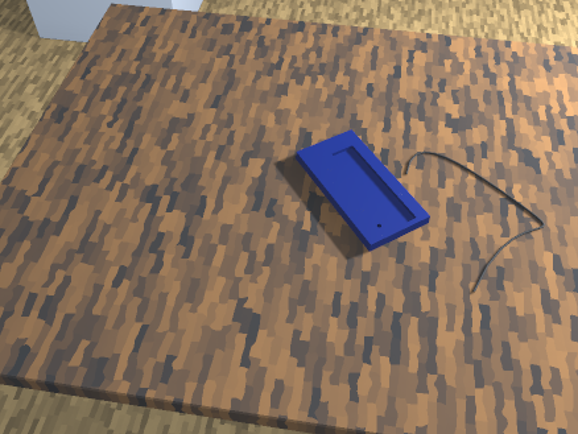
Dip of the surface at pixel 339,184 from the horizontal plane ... 0 deg
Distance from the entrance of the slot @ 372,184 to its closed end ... 0.2 inches
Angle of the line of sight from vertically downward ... 39 deg
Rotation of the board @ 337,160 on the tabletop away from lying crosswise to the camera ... 61 deg
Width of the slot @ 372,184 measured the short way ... 1.4 inches
